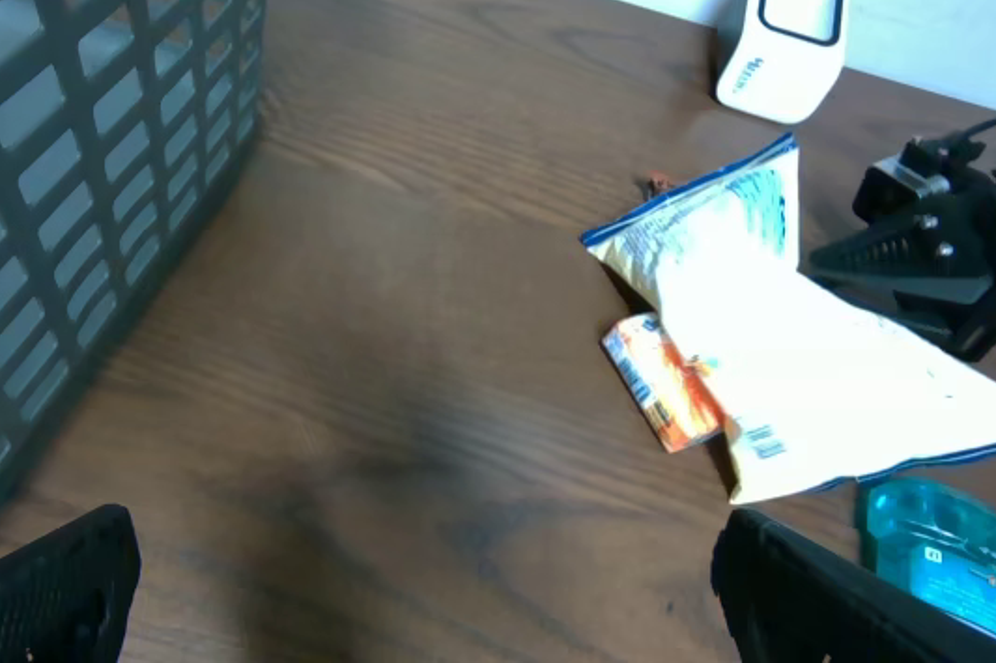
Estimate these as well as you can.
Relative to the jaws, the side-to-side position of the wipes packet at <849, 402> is 0.21 m to the right.
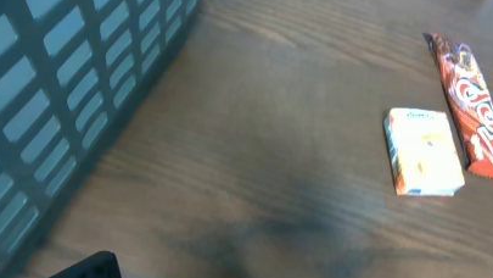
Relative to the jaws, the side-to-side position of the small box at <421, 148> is 0.10 m to the right.
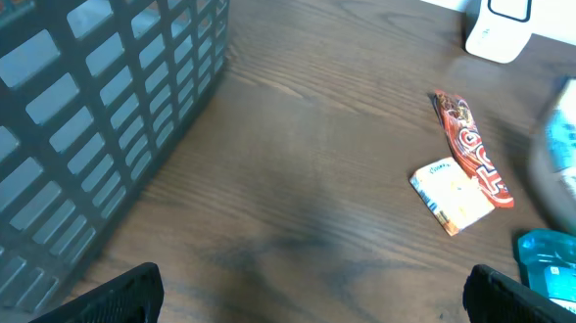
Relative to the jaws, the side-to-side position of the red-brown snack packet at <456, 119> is 0.18 m to the right.
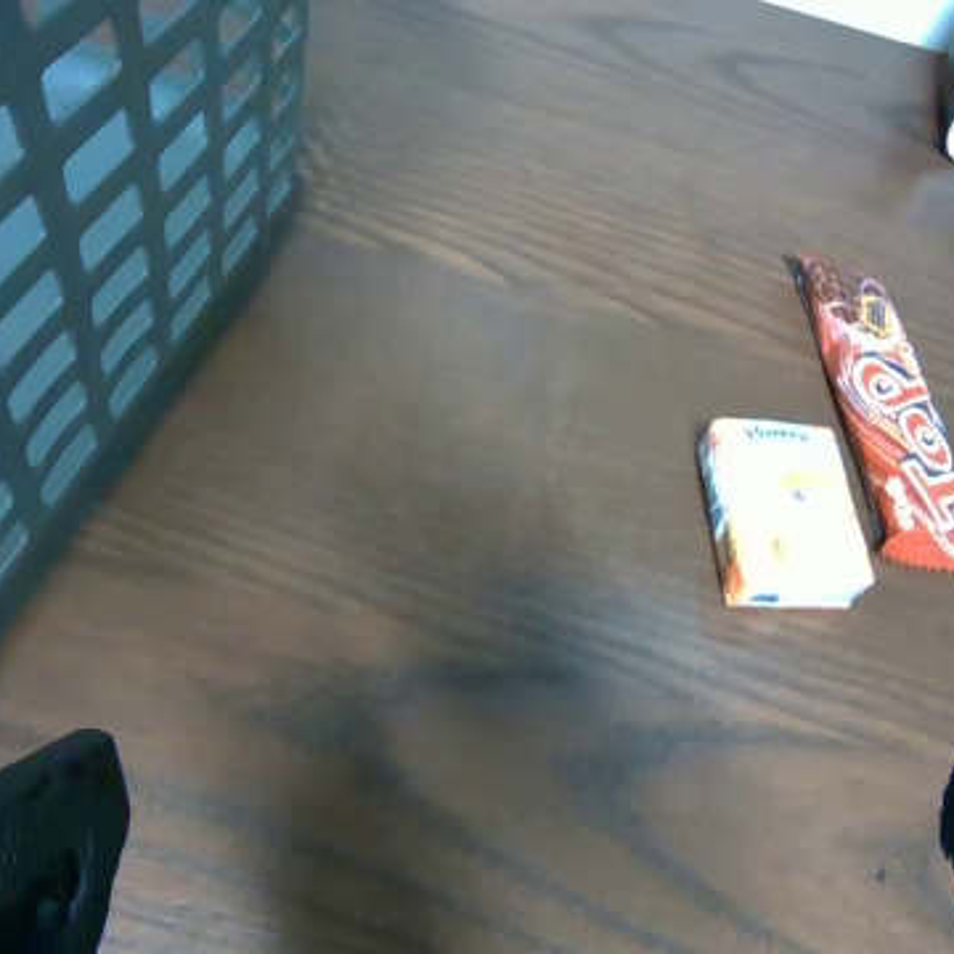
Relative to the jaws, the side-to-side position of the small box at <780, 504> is 0.10 m to the right.
